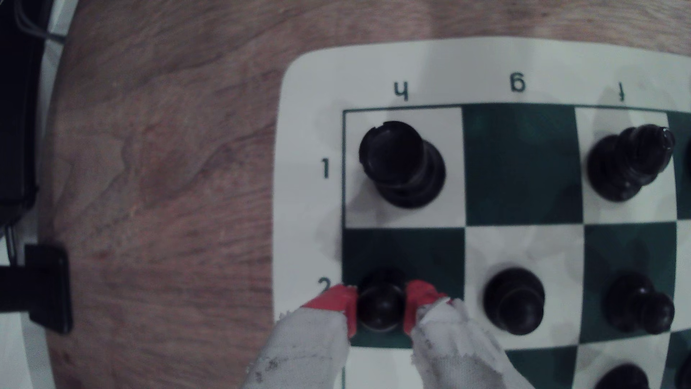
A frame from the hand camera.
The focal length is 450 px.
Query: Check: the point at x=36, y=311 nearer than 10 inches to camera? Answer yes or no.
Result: Yes.
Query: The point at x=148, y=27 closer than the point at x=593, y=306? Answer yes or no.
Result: No.
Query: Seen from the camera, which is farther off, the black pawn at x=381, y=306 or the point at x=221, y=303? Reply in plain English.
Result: The point at x=221, y=303, by depth.
